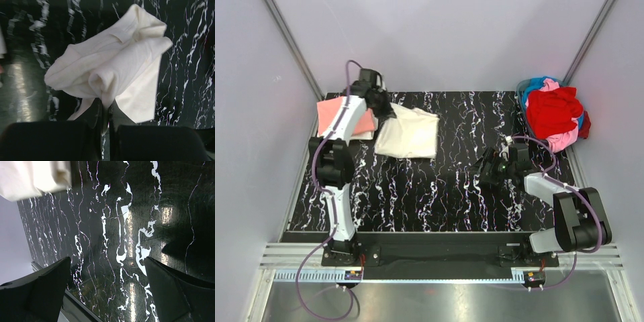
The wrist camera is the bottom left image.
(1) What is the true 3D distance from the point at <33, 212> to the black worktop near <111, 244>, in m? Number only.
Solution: 0.403
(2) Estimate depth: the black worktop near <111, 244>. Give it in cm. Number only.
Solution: 22.0
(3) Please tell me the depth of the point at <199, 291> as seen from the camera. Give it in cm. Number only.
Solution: 6.1
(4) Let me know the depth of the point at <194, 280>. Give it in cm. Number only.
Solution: 8.0
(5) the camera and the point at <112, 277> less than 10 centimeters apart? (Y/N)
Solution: N
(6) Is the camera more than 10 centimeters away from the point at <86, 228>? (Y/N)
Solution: Y
